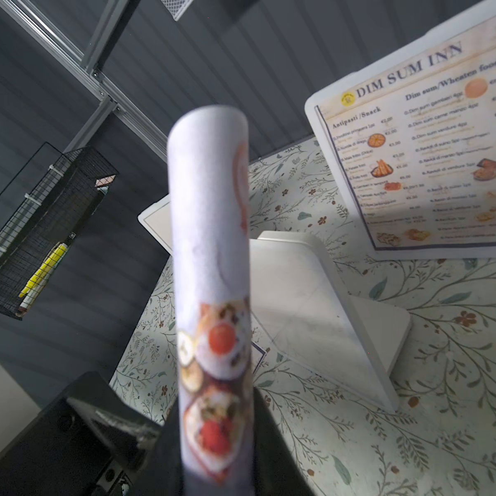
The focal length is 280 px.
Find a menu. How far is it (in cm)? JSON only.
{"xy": [423, 133], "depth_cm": 26.6}
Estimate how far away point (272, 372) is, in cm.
40.0
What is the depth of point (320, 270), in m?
0.20
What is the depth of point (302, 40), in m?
0.54
